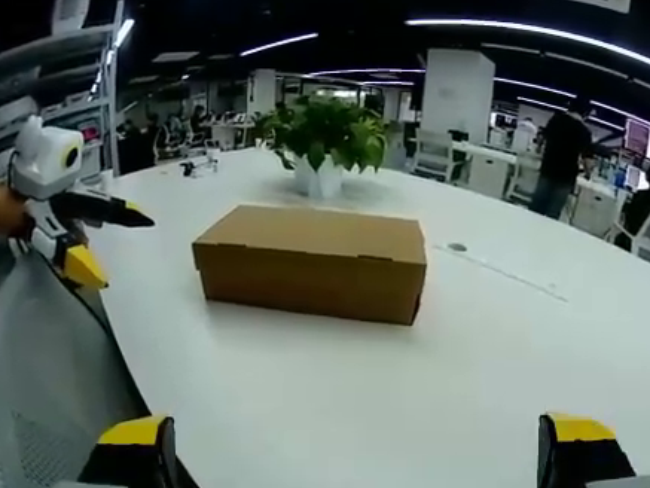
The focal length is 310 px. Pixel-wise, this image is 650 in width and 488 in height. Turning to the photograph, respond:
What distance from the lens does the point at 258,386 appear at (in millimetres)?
289

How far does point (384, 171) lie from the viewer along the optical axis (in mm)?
1304

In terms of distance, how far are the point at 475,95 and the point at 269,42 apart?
3914mm

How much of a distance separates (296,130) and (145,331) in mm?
620

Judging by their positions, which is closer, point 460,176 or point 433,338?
point 433,338

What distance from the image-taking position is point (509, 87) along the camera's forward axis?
4903mm

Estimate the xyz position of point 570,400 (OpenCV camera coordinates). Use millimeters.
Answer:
(276, 170, 239)

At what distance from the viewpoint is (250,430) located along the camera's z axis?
0.239 m

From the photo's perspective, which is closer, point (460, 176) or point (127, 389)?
point (127, 389)

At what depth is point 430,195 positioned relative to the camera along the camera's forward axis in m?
0.992

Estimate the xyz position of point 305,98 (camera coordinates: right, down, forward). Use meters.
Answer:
(-0.058, -0.391, 0.780)

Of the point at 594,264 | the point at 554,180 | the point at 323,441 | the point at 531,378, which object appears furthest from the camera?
the point at 554,180

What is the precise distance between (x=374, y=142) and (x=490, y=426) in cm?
75.6

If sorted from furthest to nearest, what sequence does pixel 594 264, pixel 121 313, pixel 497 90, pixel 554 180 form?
pixel 497 90, pixel 554 180, pixel 594 264, pixel 121 313

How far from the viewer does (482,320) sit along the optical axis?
15.25 inches

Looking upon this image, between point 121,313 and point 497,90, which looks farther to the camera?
point 497,90

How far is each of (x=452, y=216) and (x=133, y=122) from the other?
6.693 metres

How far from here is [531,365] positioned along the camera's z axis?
30.1 centimetres

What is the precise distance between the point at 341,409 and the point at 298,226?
0.253 m

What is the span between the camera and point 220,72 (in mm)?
5822

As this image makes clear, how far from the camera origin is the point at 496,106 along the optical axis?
5.160 m

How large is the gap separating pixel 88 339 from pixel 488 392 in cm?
48.2

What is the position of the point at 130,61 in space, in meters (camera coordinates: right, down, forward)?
(-3.968, -3.786, 4.621)
